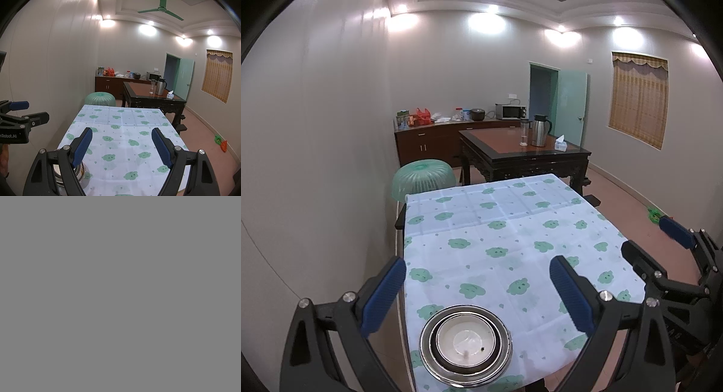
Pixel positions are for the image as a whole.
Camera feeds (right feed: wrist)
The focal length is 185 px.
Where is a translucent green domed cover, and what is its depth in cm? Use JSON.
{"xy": [423, 178], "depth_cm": 136.6}
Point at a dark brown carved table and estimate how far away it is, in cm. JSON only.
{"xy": [524, 150], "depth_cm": 128.0}
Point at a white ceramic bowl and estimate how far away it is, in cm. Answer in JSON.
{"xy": [465, 339], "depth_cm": 32.5}
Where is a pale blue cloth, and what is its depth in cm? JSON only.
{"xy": [511, 235], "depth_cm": 60.8}
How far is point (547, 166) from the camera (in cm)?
127.6
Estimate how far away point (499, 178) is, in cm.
120.1
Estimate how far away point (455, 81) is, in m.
2.591
